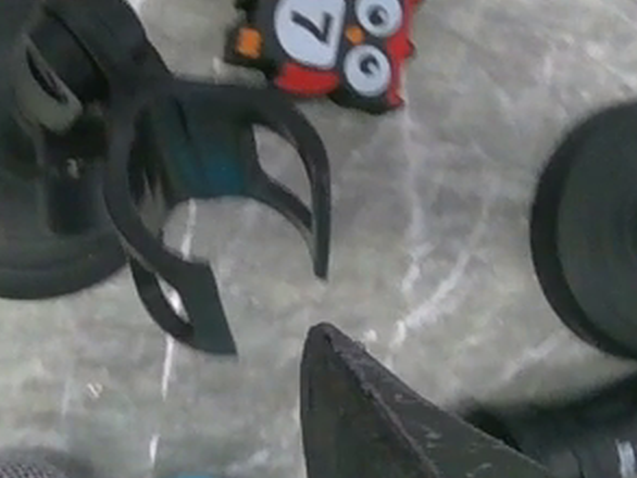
the spot at (88,340) observed depth (inches):
13
measured depth of the spot at (494,220) (inches):
16
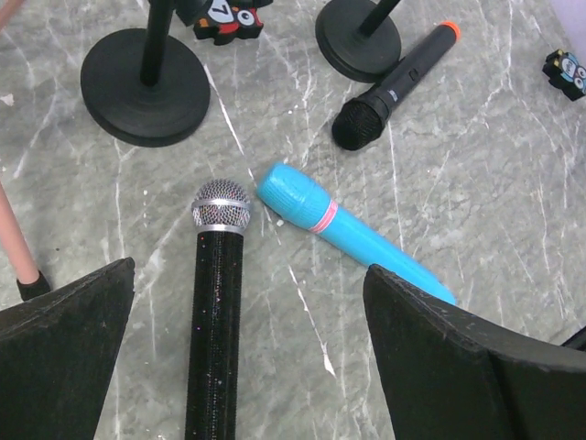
the spot at (352,85) observed depth (inches):
18
measured depth of the spot at (363,187) (inches):
17
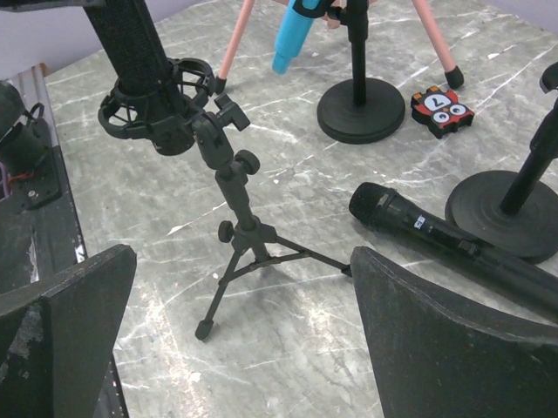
the spot at (489,326) observed depth (inches):
3
measured depth of the spot at (89,132) (inches):
24
